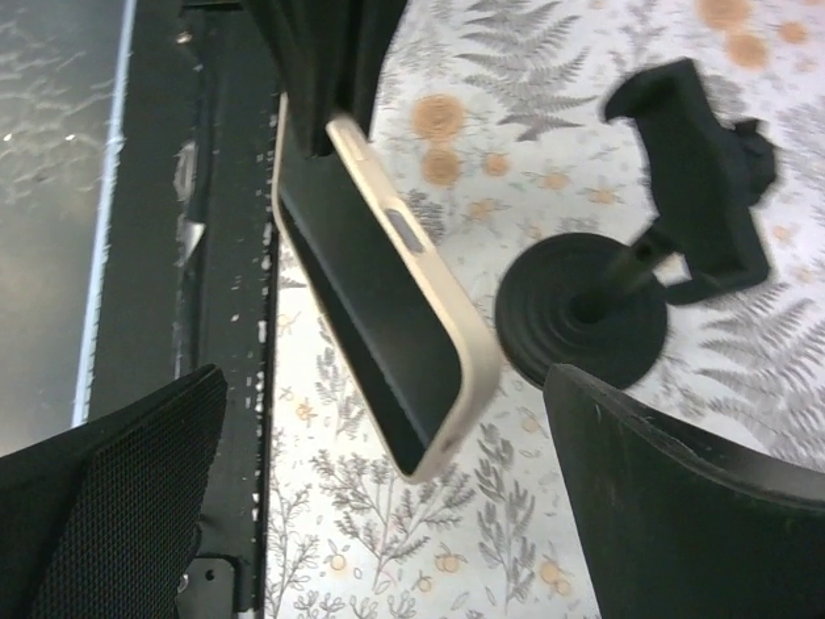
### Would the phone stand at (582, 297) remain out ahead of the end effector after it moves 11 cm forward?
yep

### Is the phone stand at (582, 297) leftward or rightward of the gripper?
I'd say right.

